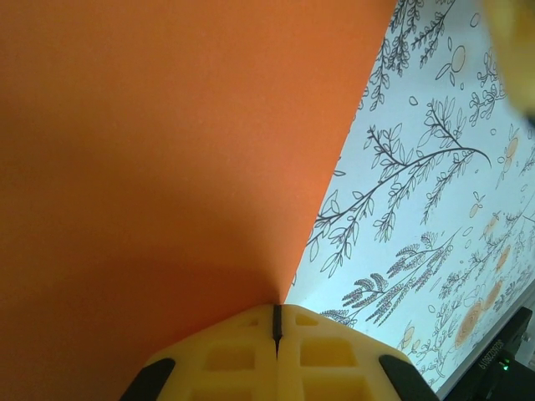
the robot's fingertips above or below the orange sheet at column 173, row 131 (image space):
Below.
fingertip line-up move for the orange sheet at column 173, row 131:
Left: 19 millimeters, up: 57 millimeters.
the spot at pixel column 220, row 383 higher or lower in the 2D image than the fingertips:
Lower.
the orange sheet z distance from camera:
59 millimeters.
